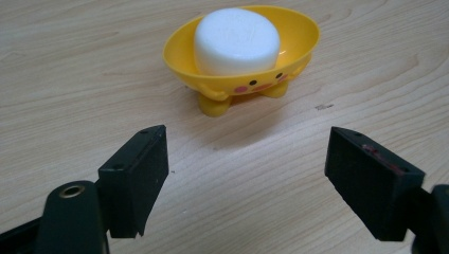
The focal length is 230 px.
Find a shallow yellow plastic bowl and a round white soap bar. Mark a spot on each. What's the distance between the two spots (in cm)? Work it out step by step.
Shallow yellow plastic bowl: pixel (298, 30), depth ~ 19.8 cm
Round white soap bar: pixel (237, 42), depth ~ 16.0 cm
Offset in the image plane ~ 6.0 cm
Depth offset = 19.8 - 16.0 = 3.8 cm
Straight-line distance = sqrt(offset in the image plane**2 + depth offset**2) = sqrt(6.0**2 + 3.8**2) = 7.1 cm
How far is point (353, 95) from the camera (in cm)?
22.5
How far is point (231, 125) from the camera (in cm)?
20.2
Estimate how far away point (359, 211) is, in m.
0.08
